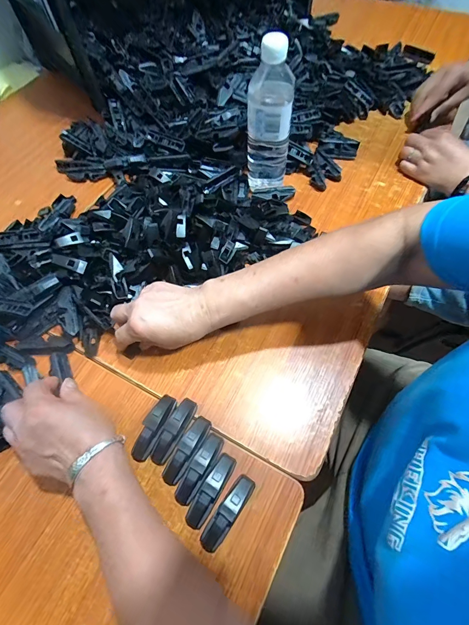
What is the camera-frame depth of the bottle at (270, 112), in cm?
45.9
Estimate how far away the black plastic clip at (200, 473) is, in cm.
34.4
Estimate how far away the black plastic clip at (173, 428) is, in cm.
36.3
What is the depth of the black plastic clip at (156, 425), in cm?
36.6
